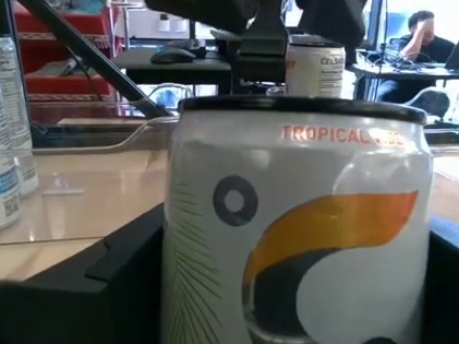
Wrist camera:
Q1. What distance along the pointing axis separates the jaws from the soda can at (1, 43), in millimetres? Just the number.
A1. 215

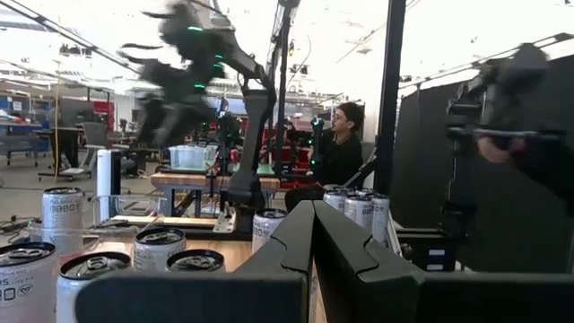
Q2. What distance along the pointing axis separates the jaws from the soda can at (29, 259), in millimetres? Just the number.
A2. 122

